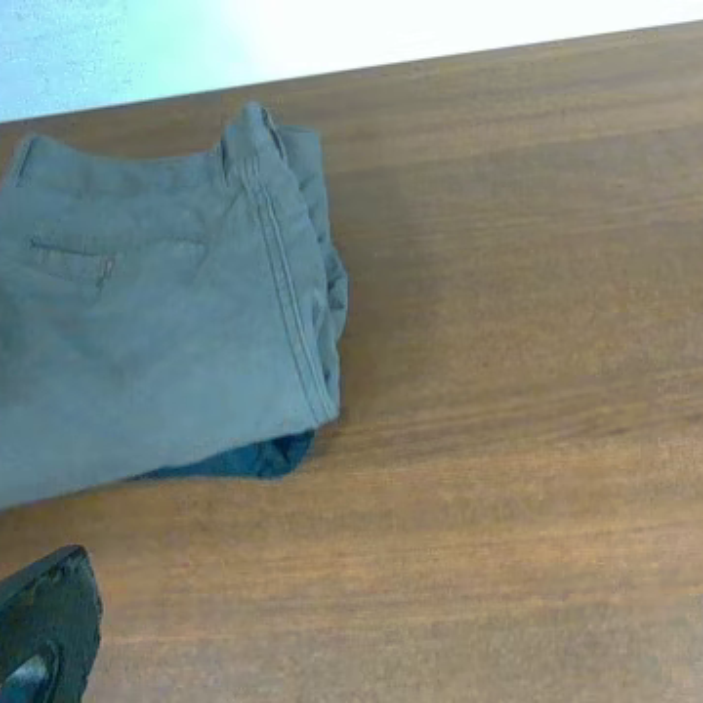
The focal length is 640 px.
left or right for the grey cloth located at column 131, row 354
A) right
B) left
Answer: B
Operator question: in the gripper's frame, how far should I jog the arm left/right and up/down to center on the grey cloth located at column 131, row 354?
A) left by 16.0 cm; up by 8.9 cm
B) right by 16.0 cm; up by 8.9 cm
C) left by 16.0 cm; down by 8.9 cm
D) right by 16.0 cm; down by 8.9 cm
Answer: C
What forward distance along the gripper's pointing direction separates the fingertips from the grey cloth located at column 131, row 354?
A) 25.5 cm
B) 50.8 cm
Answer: A
